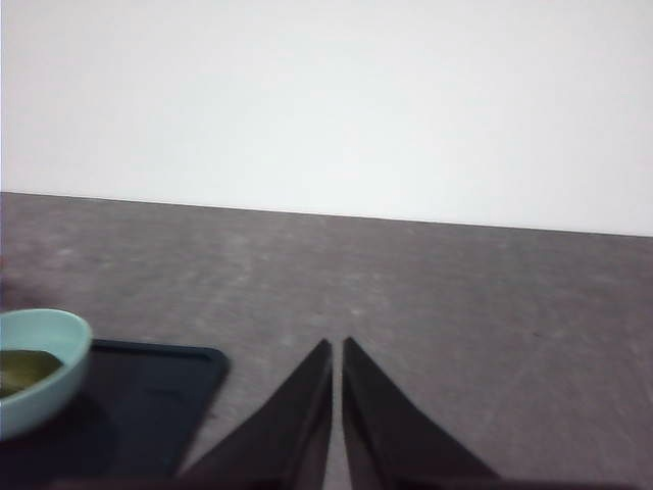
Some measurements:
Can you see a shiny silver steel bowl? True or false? false
Range to the point at x=256, y=47? Reply in plain English. The distance between the camera and the point at x=256, y=47 comes out to 65.2 cm.
How far does the point at x=621, y=390 lie from the point of view of this shot? Reply in plain English. The depth of the point at x=621, y=390 is 39.7 cm.
Do you think the point at x=506, y=311 or the bowl is closer to the camera? Reply in plain English. For the point at x=506, y=311 versus the bowl, closer to the camera is the bowl.
